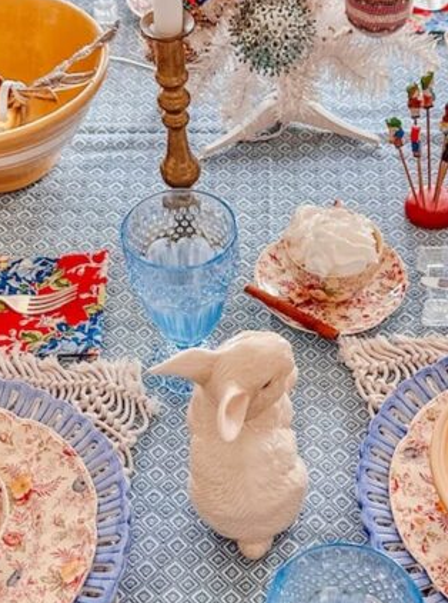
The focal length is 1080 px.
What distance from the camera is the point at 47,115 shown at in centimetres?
114

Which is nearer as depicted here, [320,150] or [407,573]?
[407,573]

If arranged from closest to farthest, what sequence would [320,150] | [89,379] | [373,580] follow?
[373,580] < [89,379] < [320,150]

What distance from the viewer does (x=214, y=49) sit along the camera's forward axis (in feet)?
3.87

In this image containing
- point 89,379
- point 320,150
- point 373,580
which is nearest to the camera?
point 373,580

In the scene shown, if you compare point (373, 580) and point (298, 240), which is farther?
point (298, 240)

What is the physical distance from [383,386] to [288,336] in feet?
0.35

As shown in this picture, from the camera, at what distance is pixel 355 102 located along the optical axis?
1287 mm

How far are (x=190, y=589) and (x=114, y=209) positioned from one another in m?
0.47

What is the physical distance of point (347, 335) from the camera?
101cm

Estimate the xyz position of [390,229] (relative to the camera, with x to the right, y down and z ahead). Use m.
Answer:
(0.17, -0.07, 1.12)

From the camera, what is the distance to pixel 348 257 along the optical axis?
1.01 m

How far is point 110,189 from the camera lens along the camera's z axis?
1.19 meters

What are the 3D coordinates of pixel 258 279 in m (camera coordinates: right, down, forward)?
(0.03, -0.02, 1.06)

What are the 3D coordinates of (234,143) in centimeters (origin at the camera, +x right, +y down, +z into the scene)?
(1, -18, 124)

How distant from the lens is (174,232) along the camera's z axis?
1018 millimetres

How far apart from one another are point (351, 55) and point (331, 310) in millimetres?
296

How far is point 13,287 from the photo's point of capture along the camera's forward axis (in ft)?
3.53

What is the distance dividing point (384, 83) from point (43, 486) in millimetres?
575

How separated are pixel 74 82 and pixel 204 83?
14 centimetres

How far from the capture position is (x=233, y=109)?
119cm

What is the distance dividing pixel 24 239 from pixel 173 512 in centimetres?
38
